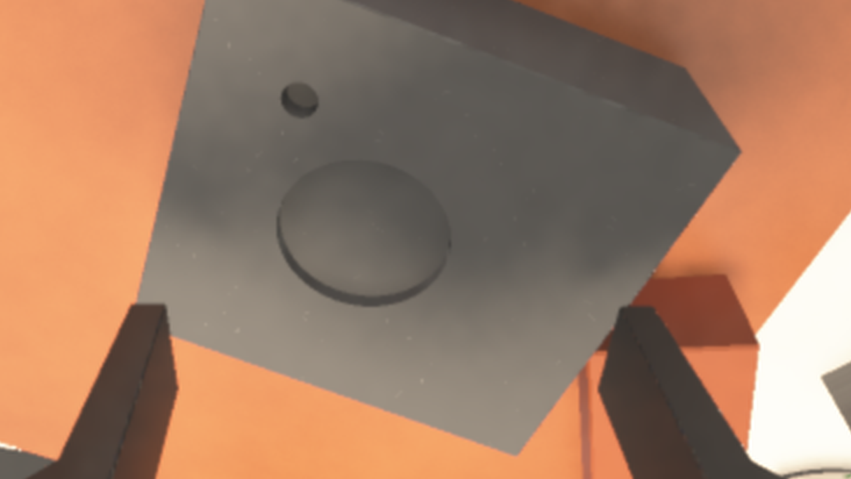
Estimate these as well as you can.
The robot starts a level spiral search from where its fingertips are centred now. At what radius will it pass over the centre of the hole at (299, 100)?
4.0 cm
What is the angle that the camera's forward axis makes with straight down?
34 deg
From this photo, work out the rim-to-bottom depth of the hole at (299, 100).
0.6 cm
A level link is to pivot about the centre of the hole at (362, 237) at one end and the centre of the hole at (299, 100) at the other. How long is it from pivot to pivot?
3.5 cm
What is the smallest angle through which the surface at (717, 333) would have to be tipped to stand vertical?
0 deg
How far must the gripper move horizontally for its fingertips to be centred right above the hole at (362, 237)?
1.0 cm
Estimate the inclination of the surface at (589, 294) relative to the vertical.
90 deg
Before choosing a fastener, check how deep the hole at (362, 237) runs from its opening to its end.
0.4 cm
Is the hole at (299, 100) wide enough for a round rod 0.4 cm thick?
Yes
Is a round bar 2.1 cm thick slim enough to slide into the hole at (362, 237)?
Yes
